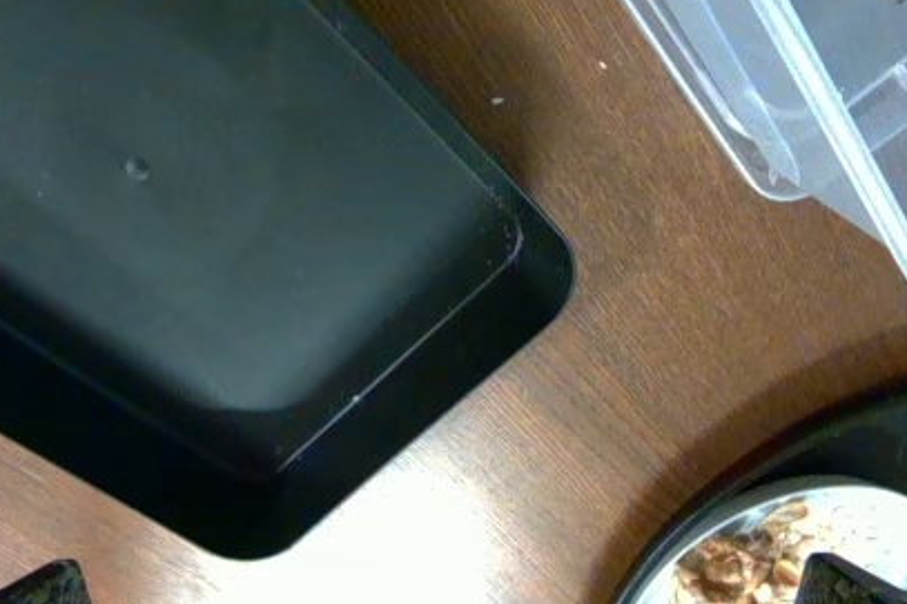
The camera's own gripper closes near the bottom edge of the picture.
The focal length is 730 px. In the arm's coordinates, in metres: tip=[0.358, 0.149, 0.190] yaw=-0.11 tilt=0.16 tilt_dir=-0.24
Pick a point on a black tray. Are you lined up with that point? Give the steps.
Black tray: at (119, 197)
Where the gripper would land: (367, 186)
Offset right in the picture ≈ -0.090 m
Offset up in the picture ≈ -0.001 m
Picture right, in the arm's axes = (cos(yaw), sin(yaw)) = (cos(-0.11), sin(-0.11)) = (0.994, -0.110)
Picture up, in the arm's axes = (-sin(yaw), cos(yaw)) = (0.110, 0.994)
Move = offset right × picture right + offset up × picture up = -0.090 × (0.994, -0.110) + (-0.001) × (0.110, 0.994) = (-0.090, 0.009) m
New position = tip + move = (0.358, 0.149) + (-0.090, 0.009) = (0.268, 0.158) m
Distance to move = √((-0.090)² + 0.009²) = 0.090 m
Lined up (within 0.02 m)? 0.090 ≥ 0.02, so no
